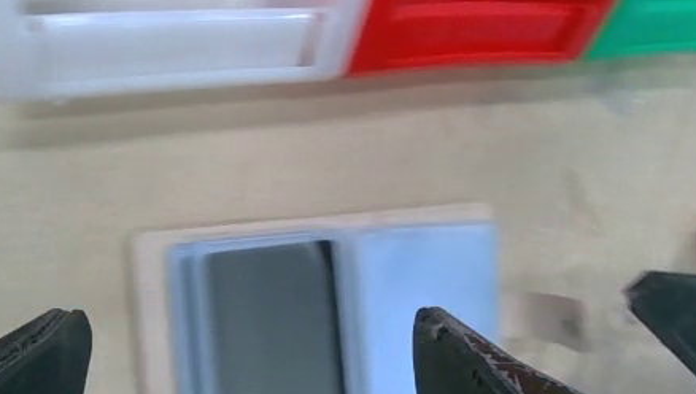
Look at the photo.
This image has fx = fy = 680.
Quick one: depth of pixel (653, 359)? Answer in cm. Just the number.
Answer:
36
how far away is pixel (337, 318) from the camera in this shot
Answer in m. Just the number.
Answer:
0.27
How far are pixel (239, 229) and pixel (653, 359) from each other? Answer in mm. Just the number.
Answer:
235
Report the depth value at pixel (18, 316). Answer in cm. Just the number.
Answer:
22
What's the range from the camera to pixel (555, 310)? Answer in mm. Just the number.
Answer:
333
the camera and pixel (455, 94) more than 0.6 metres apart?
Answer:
No.
